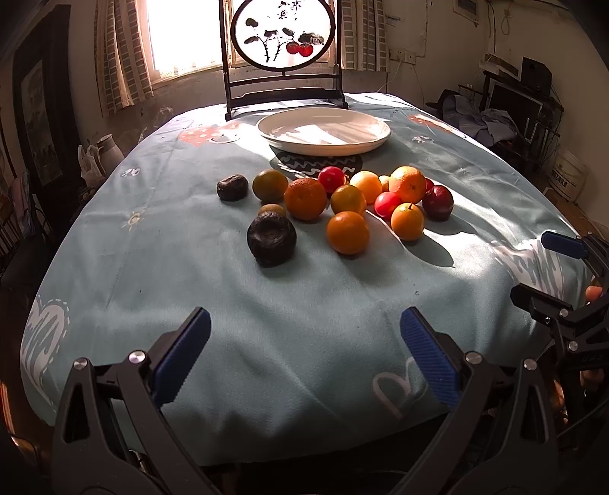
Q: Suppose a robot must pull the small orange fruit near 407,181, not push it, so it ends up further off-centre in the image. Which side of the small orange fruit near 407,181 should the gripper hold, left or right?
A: right
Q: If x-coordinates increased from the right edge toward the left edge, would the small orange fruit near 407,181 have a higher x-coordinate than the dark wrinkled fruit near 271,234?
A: no
